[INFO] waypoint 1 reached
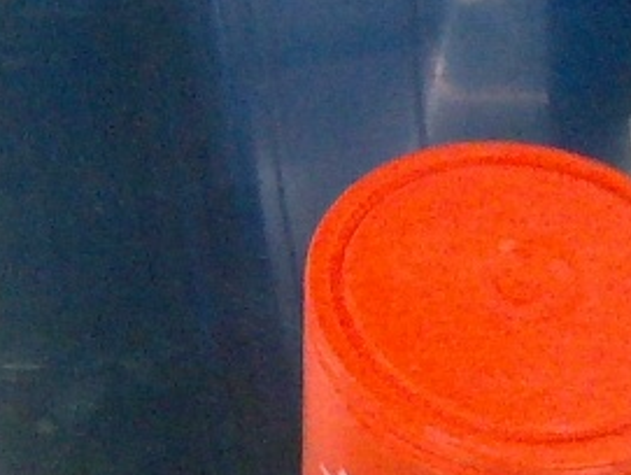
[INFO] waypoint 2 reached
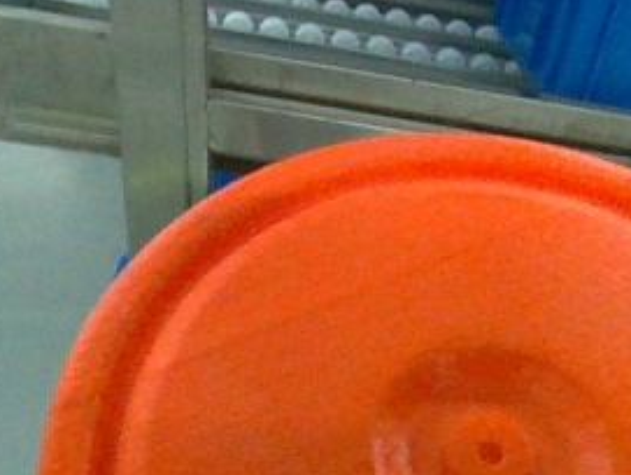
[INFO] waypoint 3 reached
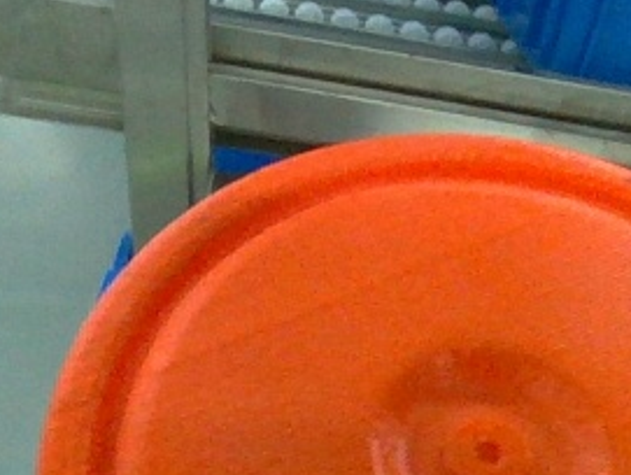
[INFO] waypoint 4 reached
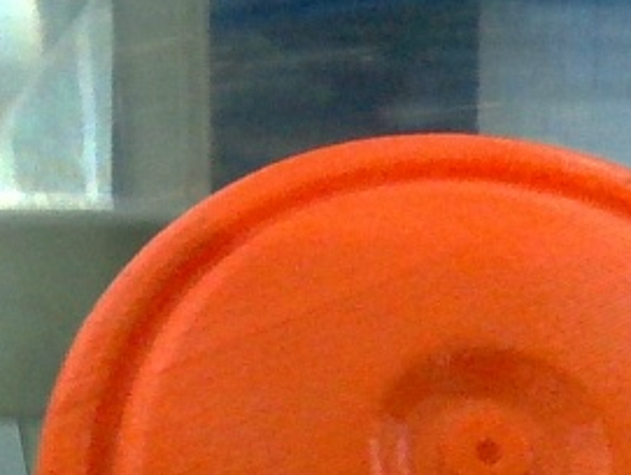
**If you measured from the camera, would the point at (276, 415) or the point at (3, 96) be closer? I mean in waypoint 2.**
the point at (276, 415)

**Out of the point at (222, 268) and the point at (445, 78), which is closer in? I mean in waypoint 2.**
the point at (222, 268)

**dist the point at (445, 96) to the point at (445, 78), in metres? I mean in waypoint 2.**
around 0.169 metres

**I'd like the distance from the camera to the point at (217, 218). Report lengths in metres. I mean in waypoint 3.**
around 0.070 metres

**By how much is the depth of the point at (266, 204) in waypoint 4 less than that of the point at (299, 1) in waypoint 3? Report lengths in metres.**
1.000 metres

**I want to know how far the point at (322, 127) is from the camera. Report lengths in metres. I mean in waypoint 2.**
around 0.720 metres

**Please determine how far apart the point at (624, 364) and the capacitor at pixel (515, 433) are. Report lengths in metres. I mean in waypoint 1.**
around 0.015 metres

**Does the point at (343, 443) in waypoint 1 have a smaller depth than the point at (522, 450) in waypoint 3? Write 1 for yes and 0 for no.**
0

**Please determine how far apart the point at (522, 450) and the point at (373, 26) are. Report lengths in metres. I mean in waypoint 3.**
around 0.937 metres

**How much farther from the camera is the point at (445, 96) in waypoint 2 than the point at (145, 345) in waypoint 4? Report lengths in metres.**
0.700 metres

